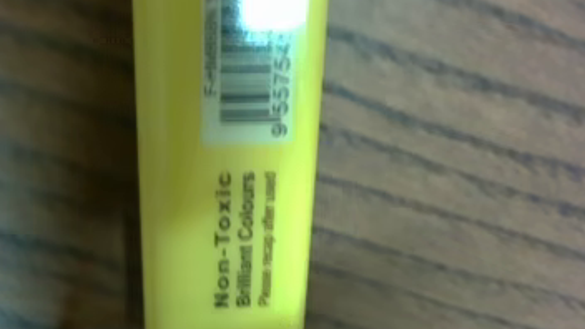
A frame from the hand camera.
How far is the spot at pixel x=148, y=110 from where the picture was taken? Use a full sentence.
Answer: The z-distance from the camera to the spot at pixel x=148, y=110 is 67 millimeters.
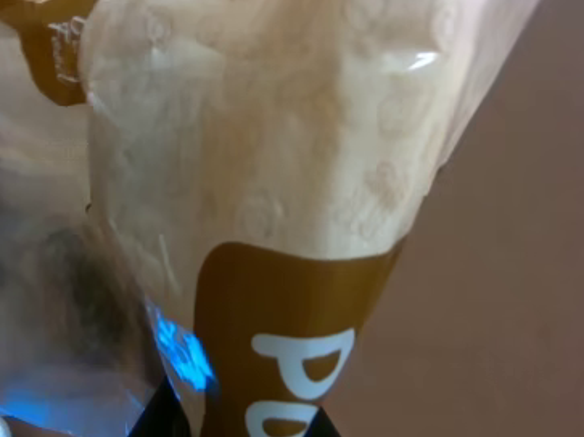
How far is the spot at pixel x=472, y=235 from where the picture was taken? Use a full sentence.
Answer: The z-distance from the camera to the spot at pixel x=472, y=235 is 272 millimeters.
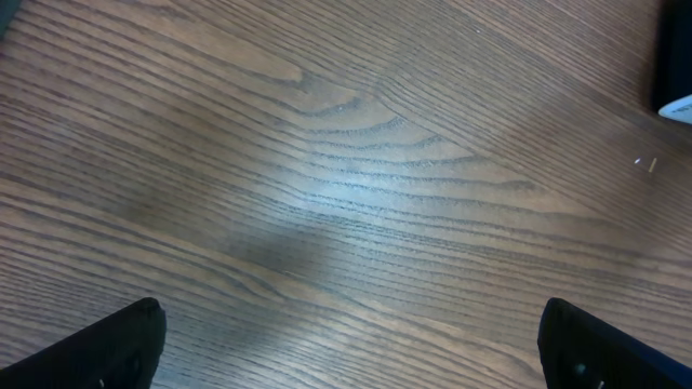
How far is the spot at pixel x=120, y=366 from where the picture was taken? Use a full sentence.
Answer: The z-distance from the camera to the spot at pixel x=120, y=366 is 78 millimeters.
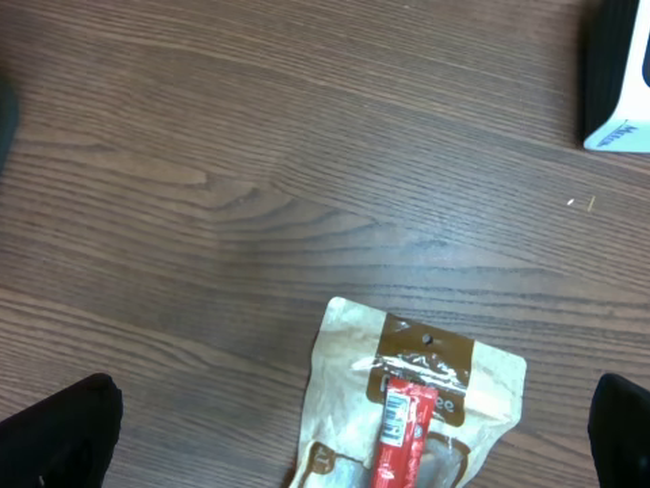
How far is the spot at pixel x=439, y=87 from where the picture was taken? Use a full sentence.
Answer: The z-distance from the camera to the spot at pixel x=439, y=87 is 338 millimeters.
